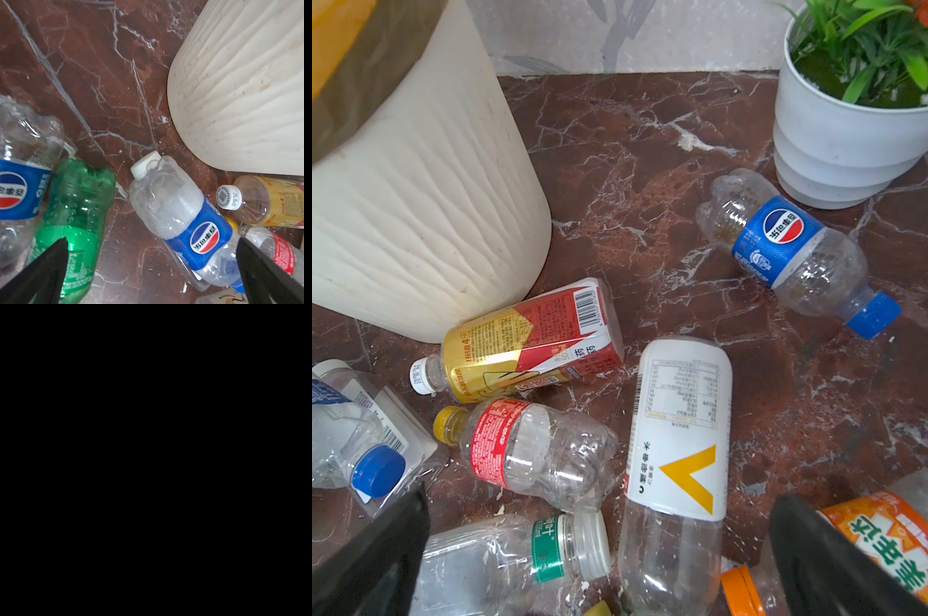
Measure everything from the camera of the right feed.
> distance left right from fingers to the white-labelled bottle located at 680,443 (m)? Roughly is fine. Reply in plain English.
My estimate is 0.06 m to the right.
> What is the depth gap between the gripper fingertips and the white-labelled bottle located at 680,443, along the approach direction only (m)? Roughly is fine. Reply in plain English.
Around 0.09 m forward.
